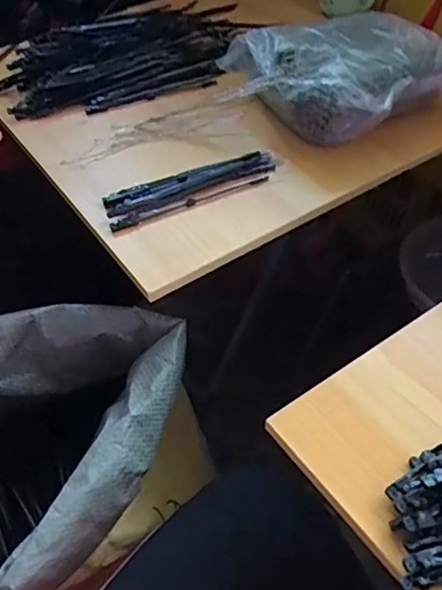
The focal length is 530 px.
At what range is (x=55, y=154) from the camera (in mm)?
634

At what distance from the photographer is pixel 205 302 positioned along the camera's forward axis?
0.90 metres

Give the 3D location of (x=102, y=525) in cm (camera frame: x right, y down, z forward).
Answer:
(-10.7, 20.9, 47.1)

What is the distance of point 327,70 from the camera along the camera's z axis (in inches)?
23.11

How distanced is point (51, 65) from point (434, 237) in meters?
0.58

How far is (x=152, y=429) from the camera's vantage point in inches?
20.08

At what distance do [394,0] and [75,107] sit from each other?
0.50 meters

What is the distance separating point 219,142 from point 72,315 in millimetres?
273

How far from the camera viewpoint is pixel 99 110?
691 mm

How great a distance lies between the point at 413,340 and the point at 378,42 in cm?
41.4

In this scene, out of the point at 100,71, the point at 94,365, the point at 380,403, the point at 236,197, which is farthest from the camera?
the point at 100,71

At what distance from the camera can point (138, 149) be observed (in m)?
0.64

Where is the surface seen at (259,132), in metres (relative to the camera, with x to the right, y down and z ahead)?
(0.045, -0.193, 0.647)

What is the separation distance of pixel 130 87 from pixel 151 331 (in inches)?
13.01

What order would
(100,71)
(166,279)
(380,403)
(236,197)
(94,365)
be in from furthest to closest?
(100,71), (94,365), (236,197), (166,279), (380,403)

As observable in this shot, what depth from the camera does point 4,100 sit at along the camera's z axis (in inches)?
29.11

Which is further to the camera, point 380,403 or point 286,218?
point 286,218

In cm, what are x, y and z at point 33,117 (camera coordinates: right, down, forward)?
(-23.4, -22.1, 67.4)

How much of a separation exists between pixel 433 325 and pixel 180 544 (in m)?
0.28

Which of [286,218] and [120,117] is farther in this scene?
[120,117]

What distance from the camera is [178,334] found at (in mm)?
556

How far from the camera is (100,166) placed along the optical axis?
0.62 meters

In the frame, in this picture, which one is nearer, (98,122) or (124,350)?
(124,350)
